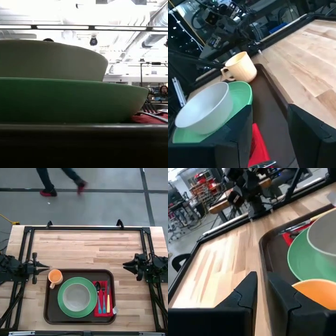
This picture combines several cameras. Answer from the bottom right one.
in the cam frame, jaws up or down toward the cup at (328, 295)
down

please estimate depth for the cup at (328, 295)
0.186 metres

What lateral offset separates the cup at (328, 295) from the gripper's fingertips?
0.088 metres right

